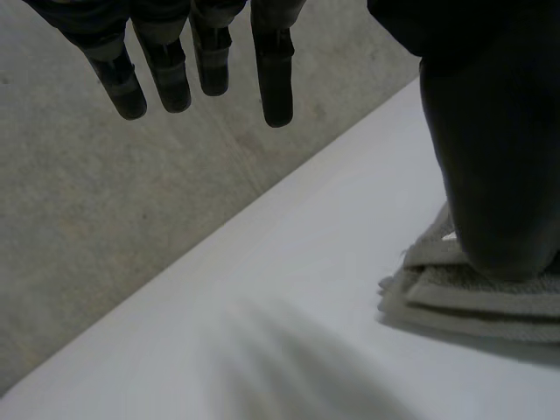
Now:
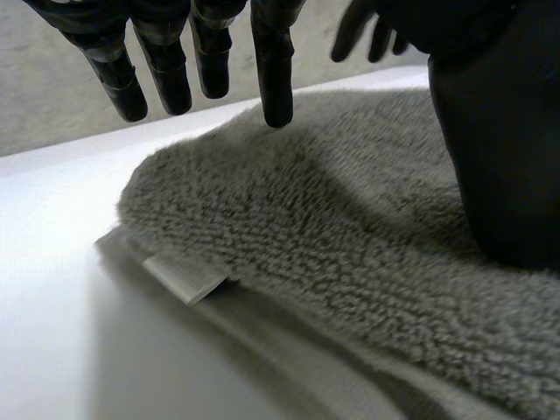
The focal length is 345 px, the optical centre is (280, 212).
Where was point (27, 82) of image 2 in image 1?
[166, 202]
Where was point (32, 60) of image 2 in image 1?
[165, 184]
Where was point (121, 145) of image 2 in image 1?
[258, 225]
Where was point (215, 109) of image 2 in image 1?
[308, 163]
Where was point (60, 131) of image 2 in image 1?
[198, 231]
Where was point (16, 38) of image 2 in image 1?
[151, 172]
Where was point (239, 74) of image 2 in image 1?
[315, 125]
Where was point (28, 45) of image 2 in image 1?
[160, 174]
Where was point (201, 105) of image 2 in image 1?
[294, 164]
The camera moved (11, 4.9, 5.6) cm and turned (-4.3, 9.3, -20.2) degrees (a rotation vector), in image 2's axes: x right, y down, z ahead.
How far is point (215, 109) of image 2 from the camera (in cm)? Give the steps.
Same point in image 1: (308, 163)
Lens distortion: small
Corrected for the turn = (308, 163) rotated by (4.3, -9.3, 20.2) degrees = (273, 140)
Shift in x = 273 − 215 = 58 px
Pixels from centre = 273 − 280 = -7 px
Depth = (focal length × move right − pixels from centre × move ahead) ÷ shift = (345 × 11 − (-7) × 5.6) ÷ 58 = (3795 − (-39.2)) ÷ 58 = 3834.2 ÷ 58 = 66.1 cm
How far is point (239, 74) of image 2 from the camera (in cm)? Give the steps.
Same point in image 1: (315, 125)
Lens distortion: small
Corrected for the turn = (315, 125) rotated by (4.3, -9.3, 20.2) degrees = (293, 106)
Shift in x = 293 − 239 = 54 px
Pixels from centre = 293 − 280 = 13 px
Depth = (focal length × move right − pixels from centre × move ahead) ÷ shift = (345 × 11 − 13 × 5.6) ÷ 54 = (3795 − 72.8) ÷ 54 = 3722.2 ÷ 54 = 68.9 cm
